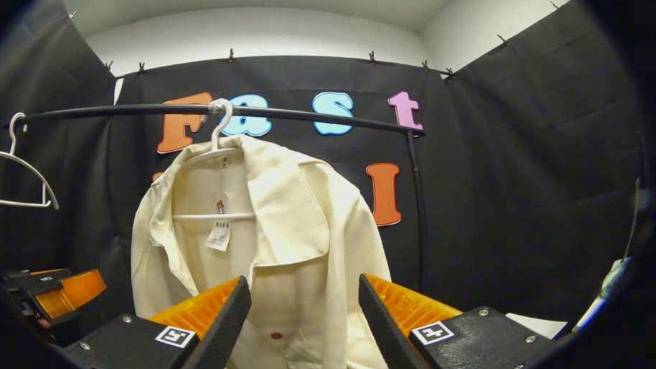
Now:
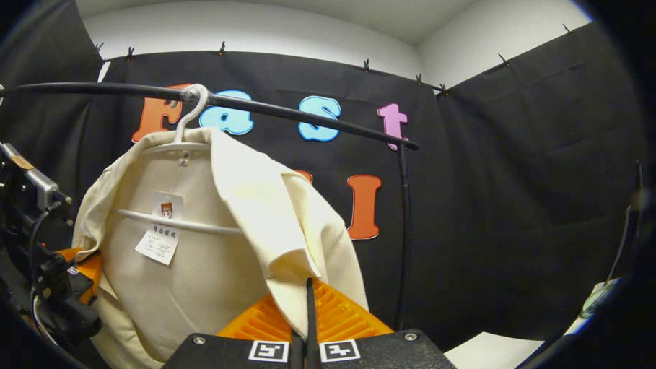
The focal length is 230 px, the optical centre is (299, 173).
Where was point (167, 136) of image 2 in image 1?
[204, 146]
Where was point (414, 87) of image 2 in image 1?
[421, 73]
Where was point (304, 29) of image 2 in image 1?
[307, 27]
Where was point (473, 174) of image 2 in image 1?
[487, 155]
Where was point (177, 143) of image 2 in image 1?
[214, 151]
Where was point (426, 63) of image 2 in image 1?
[430, 48]
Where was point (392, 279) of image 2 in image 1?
[417, 263]
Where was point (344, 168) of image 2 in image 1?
[362, 158]
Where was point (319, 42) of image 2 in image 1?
[323, 38]
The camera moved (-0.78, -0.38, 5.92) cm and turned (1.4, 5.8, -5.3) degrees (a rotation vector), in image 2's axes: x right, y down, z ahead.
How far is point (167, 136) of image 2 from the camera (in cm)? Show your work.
In image 1: (204, 146)
Lens distortion: too large to triangulate
Estimated depth ≈ 26.6 cm
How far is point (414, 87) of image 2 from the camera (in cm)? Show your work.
In image 1: (421, 73)
Lens distortion: too large to triangulate
Estimated depth ≈ 128.9 cm
